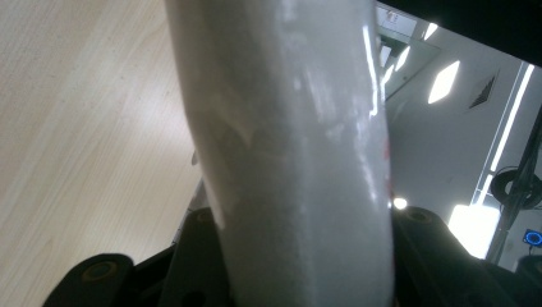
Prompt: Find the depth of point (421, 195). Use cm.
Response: Around 210.6 cm.

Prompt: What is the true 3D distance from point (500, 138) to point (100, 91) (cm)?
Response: My estimate is 206.6 cm.

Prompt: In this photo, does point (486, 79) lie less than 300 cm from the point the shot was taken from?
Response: Yep.

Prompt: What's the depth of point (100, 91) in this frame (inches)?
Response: Approximately 9.0 in.

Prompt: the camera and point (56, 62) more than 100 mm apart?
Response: Yep.

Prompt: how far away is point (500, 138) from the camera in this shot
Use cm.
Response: 164.0 cm.

